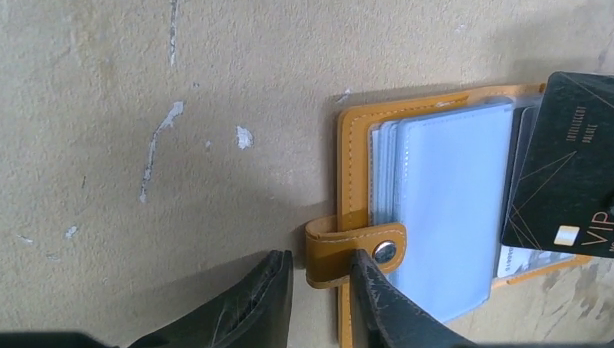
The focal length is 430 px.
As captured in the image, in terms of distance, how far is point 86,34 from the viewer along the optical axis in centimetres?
10.8

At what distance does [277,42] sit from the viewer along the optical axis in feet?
0.426

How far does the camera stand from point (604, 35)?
0.200 meters

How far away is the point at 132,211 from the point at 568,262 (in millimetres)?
238

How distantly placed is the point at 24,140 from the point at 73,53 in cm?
2.4

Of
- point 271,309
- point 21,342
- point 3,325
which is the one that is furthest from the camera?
point 3,325

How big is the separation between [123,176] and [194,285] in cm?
4.3

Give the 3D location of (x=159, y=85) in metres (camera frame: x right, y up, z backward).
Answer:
(-0.039, 0.024, -0.119)

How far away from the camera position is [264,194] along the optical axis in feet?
0.468

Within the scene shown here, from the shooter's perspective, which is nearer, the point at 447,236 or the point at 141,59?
the point at 141,59

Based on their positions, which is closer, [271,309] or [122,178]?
[271,309]

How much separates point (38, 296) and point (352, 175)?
3.86 inches

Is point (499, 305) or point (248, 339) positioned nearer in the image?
point (248, 339)

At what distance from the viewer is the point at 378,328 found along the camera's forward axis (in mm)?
78

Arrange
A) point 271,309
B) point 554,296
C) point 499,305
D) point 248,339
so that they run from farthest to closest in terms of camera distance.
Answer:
point 554,296
point 499,305
point 271,309
point 248,339

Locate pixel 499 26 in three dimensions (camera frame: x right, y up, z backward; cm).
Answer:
(7.7, 5.9, -16.7)

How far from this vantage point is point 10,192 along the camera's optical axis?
0.365ft

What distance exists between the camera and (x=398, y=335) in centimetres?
7.5

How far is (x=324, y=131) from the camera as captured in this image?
146 millimetres

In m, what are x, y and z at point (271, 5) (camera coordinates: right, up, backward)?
(-0.010, 0.048, -0.126)

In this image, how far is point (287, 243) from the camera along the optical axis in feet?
0.501

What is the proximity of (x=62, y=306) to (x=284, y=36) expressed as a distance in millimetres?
100

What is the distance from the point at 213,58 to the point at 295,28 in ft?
0.087
